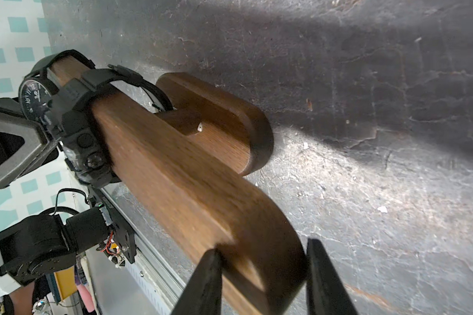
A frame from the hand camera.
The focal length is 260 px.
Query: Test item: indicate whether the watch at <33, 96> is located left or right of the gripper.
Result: left
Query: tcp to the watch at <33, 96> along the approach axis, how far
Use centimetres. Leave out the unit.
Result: 11.8
